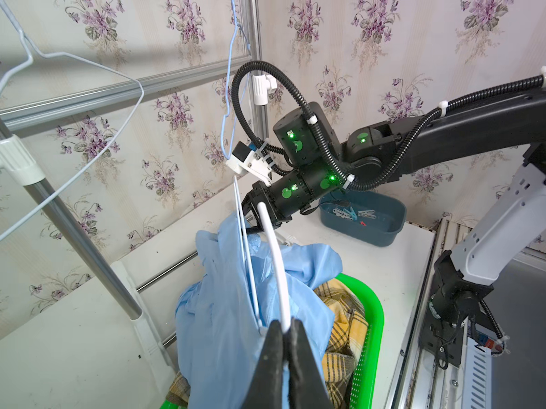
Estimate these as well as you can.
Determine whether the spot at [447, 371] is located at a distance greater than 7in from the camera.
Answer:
yes
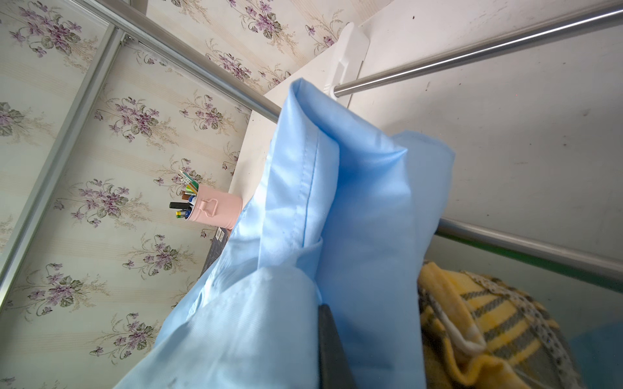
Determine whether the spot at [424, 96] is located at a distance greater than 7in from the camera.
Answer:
yes
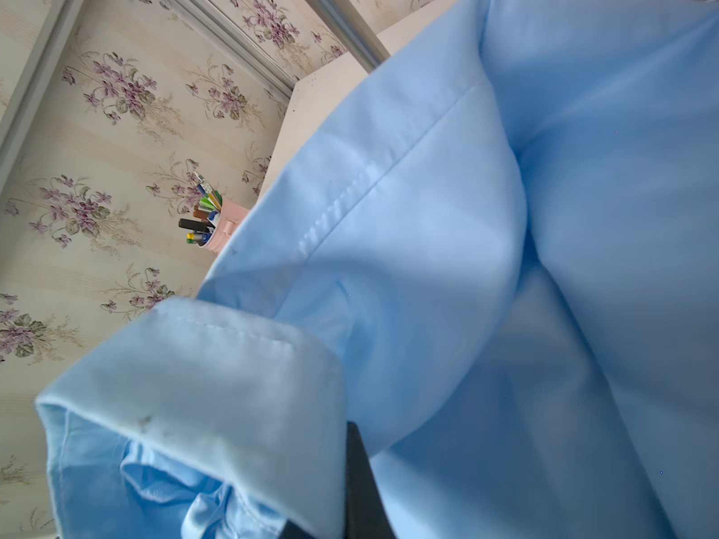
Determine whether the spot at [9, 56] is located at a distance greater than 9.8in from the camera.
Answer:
yes
